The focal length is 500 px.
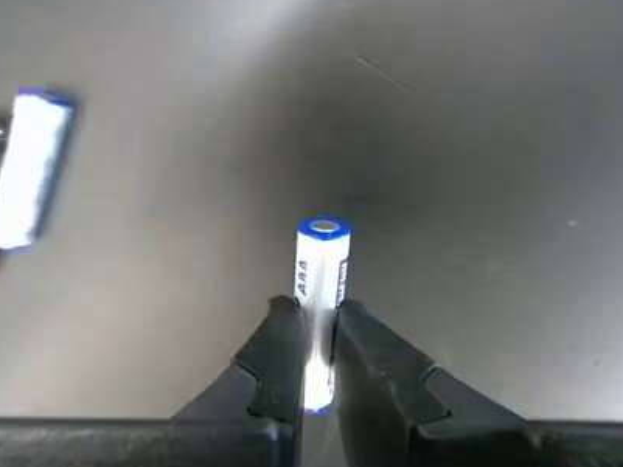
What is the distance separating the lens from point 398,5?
128 mm

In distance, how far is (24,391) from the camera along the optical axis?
6.27 inches

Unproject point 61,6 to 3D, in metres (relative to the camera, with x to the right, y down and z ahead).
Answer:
(-0.066, -0.060, 0.127)

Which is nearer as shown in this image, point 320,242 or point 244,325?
point 320,242

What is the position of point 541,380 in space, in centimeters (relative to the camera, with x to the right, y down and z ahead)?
(6.9, 4.5, 15.7)

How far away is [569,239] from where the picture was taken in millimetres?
145

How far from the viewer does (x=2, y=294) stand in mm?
150

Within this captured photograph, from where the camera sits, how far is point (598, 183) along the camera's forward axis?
0.461 ft

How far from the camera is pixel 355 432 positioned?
0.267ft

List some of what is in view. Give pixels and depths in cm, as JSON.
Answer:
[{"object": "white battery", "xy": [317, 301], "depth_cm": 10.2}]

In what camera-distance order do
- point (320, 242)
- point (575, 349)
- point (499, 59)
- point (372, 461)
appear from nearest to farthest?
point (372, 461)
point (320, 242)
point (499, 59)
point (575, 349)

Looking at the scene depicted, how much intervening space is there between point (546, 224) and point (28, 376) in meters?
0.166

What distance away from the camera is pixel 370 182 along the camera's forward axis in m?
0.140

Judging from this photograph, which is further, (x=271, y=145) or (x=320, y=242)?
(x=271, y=145)

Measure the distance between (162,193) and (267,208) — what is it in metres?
0.031

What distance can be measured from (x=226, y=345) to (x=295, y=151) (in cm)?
6.3

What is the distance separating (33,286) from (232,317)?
6.3 cm

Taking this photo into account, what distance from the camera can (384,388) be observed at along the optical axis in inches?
2.69
